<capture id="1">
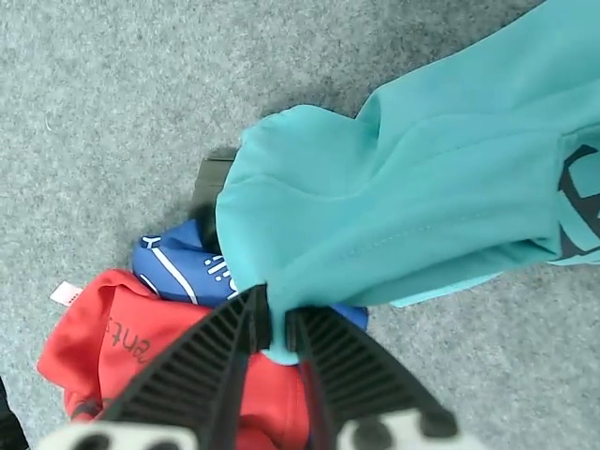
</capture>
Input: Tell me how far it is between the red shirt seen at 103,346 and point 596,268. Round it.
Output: That's roughly 30 centimetres.
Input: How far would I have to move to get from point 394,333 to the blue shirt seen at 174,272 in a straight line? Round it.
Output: ~14 centimetres
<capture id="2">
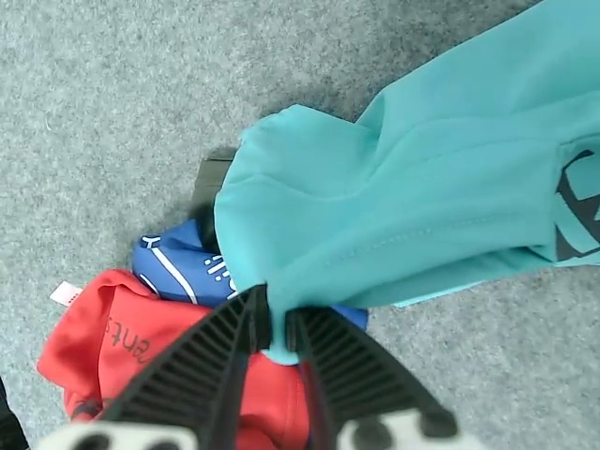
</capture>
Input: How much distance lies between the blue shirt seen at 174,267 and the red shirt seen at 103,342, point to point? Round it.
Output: I'd say 8 centimetres.
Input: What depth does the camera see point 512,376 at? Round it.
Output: It's 25 centimetres away.
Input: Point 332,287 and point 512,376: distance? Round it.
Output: Close to 18 centimetres.
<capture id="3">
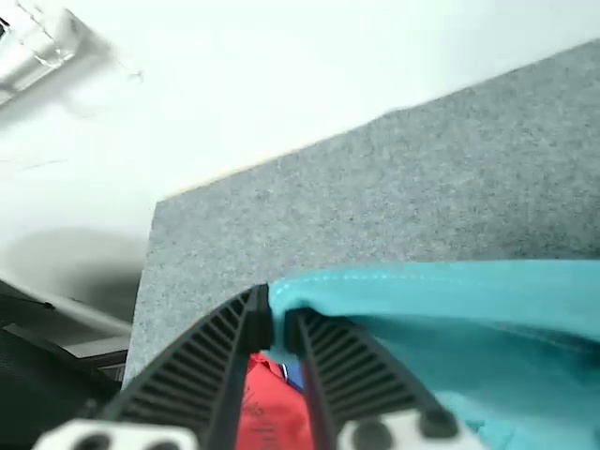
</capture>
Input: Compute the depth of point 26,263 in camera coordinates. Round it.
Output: About 87 centimetres.
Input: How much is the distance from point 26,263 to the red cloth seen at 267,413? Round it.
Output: I get 75 centimetres.
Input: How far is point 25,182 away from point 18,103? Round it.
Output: 17 centimetres or so.
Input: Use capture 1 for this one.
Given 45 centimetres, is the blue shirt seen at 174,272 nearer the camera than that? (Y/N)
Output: Y
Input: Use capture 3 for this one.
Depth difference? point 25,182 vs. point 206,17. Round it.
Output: Roughly 23 centimetres farther from the camera.
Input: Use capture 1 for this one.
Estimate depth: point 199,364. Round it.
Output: 9 centimetres from the camera.
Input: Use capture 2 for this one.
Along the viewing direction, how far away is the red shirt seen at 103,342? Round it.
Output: About 29 centimetres from the camera.
